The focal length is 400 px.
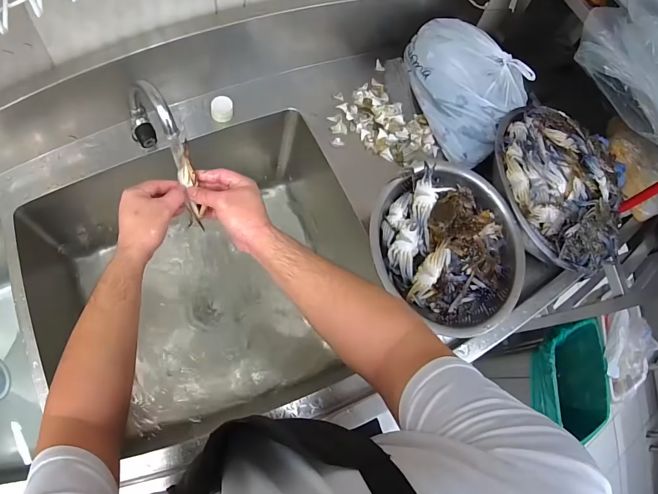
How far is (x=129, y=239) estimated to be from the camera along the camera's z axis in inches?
17.42

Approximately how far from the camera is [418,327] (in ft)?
1.36

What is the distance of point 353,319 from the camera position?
428 millimetres

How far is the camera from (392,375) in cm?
37.8

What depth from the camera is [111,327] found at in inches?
15.11

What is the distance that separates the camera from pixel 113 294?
400 millimetres

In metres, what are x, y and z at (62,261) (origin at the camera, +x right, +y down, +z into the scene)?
(-0.612, 0.037, 0.777)

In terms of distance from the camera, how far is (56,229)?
72.3 centimetres

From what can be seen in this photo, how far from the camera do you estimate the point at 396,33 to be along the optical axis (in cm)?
87.1

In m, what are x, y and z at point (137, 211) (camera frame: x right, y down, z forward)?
(-0.235, -0.045, 0.451)

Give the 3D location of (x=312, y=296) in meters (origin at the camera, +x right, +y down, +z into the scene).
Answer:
(-0.018, 0.057, 0.455)

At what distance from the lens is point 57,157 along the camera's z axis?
0.63m

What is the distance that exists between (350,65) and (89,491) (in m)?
0.89
